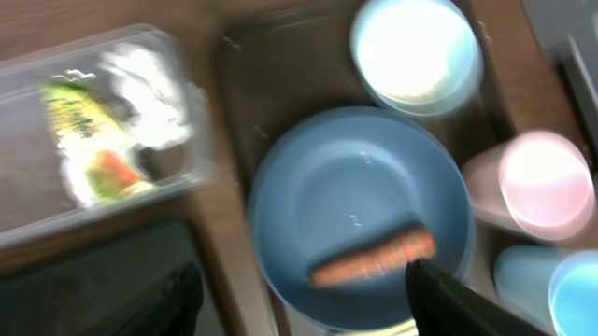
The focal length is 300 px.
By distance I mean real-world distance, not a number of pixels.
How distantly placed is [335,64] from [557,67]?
0.256 metres

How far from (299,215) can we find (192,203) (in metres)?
0.114

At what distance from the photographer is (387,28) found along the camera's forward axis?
1.038 ft

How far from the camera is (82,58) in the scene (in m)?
0.248

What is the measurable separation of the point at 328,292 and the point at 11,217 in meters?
0.341

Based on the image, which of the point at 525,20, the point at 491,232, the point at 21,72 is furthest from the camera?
the point at 525,20

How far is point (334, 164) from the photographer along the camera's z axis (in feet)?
1.060

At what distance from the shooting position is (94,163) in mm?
287

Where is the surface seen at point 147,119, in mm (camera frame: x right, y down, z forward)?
(-148, -48, 290)

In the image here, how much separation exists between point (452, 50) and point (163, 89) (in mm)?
290

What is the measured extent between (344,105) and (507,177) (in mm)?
169

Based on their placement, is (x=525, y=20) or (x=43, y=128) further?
(x=525, y=20)

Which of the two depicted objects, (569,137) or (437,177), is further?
(569,137)

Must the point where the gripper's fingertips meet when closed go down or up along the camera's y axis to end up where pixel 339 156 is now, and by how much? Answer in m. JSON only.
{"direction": "up", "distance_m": 0.047}

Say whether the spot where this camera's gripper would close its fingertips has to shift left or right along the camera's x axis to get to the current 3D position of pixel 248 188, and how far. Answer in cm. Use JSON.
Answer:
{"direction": "left", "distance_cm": 5.6}

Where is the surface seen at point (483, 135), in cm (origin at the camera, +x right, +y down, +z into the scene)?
(20.2, -3.6, 33.3)

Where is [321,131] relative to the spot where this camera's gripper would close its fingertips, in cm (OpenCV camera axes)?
(2.1, -7.1, 20.4)

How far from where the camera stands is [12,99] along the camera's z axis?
0.275 metres

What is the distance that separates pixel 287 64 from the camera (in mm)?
339

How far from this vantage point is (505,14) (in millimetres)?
351

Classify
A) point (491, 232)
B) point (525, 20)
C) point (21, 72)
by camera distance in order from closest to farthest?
point (21, 72) → point (491, 232) → point (525, 20)

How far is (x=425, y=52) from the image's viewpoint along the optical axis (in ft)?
1.085

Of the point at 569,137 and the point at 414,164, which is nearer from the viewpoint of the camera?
the point at 414,164

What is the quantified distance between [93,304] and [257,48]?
12.74 inches

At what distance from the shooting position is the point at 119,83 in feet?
0.875

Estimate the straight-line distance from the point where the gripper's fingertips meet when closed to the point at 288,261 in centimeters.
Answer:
21.1

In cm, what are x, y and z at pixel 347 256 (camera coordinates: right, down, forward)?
(4.6, 8.7, 30.3)
